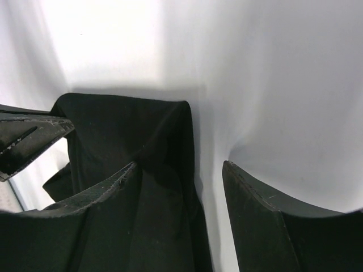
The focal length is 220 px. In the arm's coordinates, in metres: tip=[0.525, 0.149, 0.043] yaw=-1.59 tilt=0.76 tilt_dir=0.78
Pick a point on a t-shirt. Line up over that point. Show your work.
T-shirt: at (124, 130)
Spot straight below the gripper: (195, 153)
Error right in the image ≈ -0.060 m
Error up in the image ≈ 0.009 m
Image right, in the arm's axes = (cos(yaw), sin(yaw)) = (cos(-1.59), sin(-1.59)) = (-0.019, -1.000)
Image up, in the arm's axes = (-sin(yaw), cos(yaw)) = (1.000, -0.019)
Move = error right × image right + error up × image up = -0.060 × (-0.019, -1.000) + 0.009 × (1.000, -0.019) = (0.010, 0.060) m
Goal = tip + move = (0.525, 0.149) + (0.010, 0.060) = (0.535, 0.209) m
Distance to move = √(0.010² + 0.060²) = 0.061 m
Lined up before the move (within 0.02 m)? 0.061 ≥ 0.02, so no
